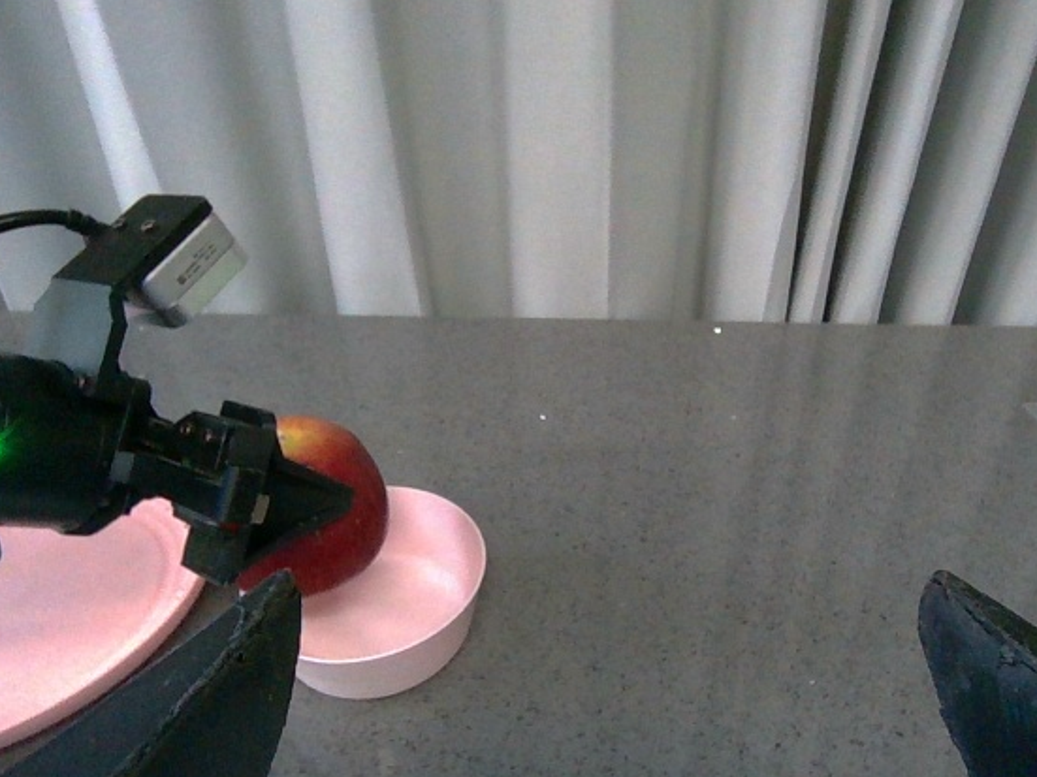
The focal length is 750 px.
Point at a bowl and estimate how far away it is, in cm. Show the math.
Position in the image: (379, 633)
Edge pixels: (329, 694), (464, 513)
Apparent size = √((464 - 329)² + (694 - 513)²) = 226 px
Real size ≈ 11.5 cm
Depth = focal length × real size / apparent size = 750 × 11.5 / 226 = 38.2 cm
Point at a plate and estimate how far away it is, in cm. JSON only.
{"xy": [72, 612], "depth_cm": 40.7}
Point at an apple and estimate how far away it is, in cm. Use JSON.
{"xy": [324, 557], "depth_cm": 34.8}
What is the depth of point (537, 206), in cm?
67.4
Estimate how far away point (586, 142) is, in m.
0.626
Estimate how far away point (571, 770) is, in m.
0.332
